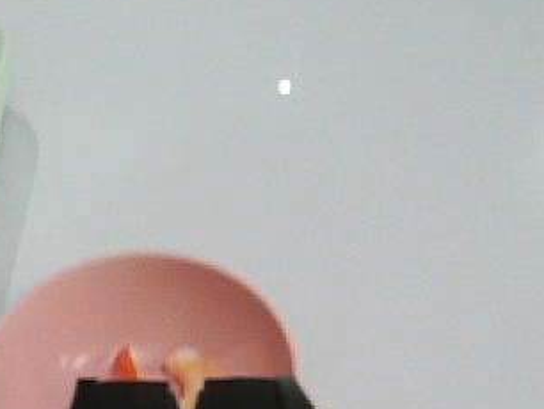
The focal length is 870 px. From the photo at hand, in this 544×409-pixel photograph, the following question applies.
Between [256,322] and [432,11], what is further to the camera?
[432,11]

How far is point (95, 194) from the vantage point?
0.52 m

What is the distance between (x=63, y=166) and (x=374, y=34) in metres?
0.26

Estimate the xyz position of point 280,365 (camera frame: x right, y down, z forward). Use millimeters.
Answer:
(3, 71, 386)

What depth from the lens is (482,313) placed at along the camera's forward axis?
47.4 cm

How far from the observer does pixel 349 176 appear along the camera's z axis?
1.781 ft

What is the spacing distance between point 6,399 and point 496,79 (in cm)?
40.4

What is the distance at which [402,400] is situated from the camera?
43.2 centimetres

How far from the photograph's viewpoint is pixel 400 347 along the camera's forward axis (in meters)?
0.45

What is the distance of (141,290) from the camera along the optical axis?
41.2cm

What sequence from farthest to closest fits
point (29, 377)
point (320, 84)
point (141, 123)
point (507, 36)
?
point (507, 36) → point (320, 84) → point (141, 123) → point (29, 377)

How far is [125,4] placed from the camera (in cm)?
66.9

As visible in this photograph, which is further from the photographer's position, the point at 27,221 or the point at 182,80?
the point at 182,80

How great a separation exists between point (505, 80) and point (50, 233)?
32.6 cm

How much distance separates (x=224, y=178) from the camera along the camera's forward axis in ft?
1.76

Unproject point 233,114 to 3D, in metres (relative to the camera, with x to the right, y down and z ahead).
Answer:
(-0.025, -0.059, 0.580)

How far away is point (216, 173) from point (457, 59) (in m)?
0.21

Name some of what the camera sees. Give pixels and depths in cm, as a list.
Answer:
- bowl (70, 363): 40.3 cm
